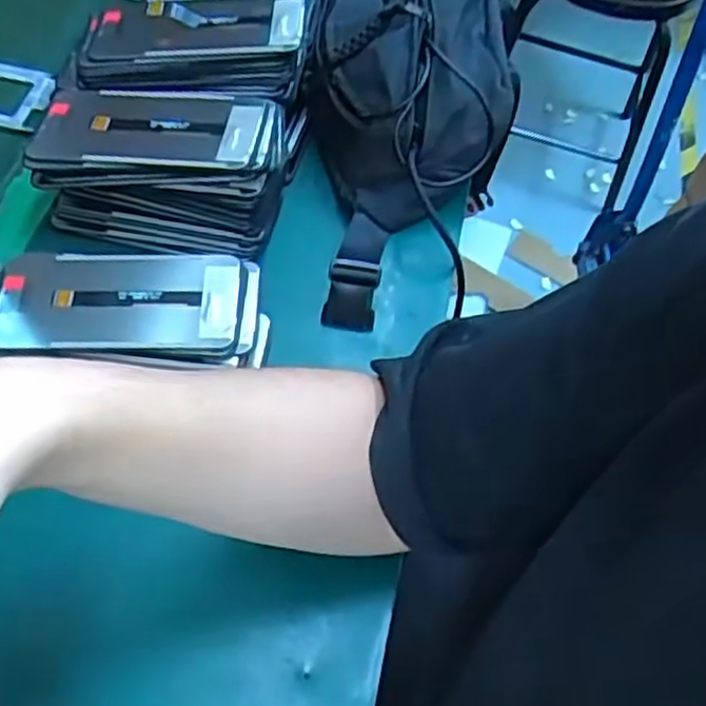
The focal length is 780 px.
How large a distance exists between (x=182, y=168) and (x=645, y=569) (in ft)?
1.207

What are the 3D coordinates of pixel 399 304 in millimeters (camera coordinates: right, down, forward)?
(33, -35, 559)

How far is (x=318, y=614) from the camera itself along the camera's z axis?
0.440 m

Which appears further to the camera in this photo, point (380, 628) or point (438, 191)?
point (438, 191)

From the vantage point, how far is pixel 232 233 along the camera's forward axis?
0.553 m

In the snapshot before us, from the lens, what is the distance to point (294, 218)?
636 mm

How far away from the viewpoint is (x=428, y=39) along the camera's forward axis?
0.570 m

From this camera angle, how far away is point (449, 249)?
590 millimetres

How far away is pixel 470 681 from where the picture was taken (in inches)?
16.30

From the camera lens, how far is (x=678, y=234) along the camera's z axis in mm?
297

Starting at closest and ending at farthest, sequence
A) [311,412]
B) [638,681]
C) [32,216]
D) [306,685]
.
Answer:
[638,681], [311,412], [306,685], [32,216]

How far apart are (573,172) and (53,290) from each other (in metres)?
1.550

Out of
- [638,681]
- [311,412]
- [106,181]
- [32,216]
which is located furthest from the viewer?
[32,216]

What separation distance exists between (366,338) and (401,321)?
0.093 feet

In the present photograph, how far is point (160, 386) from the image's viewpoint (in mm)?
292

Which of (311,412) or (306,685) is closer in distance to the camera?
(311,412)

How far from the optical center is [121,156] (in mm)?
499

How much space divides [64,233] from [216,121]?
145 millimetres

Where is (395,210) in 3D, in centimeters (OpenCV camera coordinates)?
(3.2, -10.8, 58.8)

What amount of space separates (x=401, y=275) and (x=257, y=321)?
5.22 inches

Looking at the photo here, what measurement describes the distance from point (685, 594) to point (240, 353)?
0.947ft

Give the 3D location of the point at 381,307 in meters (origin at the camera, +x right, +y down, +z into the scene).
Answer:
(0.020, -0.033, 0.563)
